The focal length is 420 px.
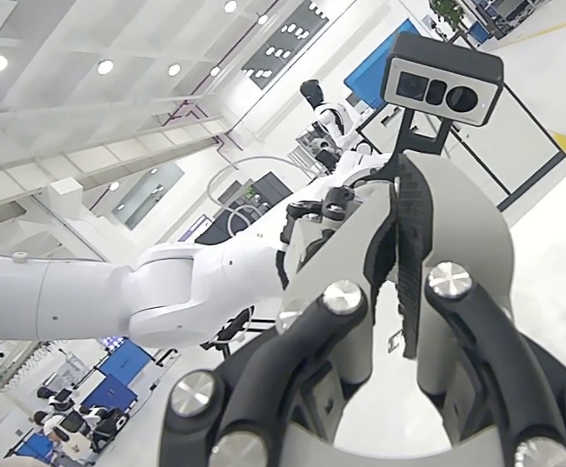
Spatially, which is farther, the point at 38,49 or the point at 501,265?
the point at 38,49

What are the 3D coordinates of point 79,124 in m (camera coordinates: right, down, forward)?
(-2.459, -1.341, 5.449)

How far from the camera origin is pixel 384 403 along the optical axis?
50.3 cm

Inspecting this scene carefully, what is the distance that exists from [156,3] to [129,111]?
5.466ft

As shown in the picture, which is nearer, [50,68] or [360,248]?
[360,248]

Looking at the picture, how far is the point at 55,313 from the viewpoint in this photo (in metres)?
0.475

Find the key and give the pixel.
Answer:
(395,343)

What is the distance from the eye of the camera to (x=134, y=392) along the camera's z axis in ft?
15.323

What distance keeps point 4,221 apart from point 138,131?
79.67 inches

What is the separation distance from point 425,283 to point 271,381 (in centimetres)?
3.5

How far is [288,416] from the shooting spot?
7.4 centimetres

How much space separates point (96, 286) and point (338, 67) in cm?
575.8

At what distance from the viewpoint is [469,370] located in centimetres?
7.6

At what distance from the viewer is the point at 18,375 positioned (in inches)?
184.05

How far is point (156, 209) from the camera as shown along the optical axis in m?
6.226

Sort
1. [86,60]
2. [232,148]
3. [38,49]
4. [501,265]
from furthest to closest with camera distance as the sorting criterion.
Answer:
[232,148] → [86,60] → [38,49] → [501,265]

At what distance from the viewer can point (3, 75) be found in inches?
163.70

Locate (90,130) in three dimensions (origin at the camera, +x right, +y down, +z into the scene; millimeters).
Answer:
(-2407, -1326, 5645)
